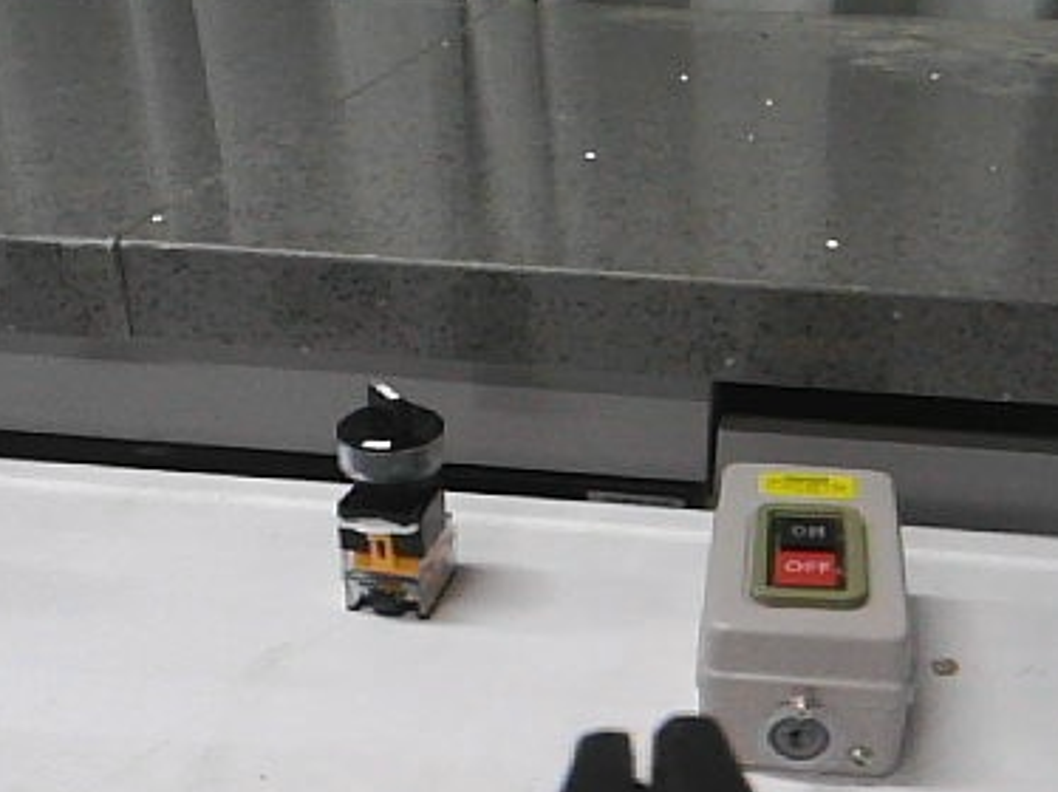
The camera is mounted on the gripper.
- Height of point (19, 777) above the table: 0.0 cm
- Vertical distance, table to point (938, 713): 0.0 cm
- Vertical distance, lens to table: 26.0 cm
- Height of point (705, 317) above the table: 8.2 cm
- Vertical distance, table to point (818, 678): 3.6 cm
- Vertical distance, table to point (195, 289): 8.1 cm
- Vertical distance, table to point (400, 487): 4.7 cm
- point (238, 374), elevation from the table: 4.2 cm
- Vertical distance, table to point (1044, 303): 9.5 cm
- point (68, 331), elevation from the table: 6.1 cm
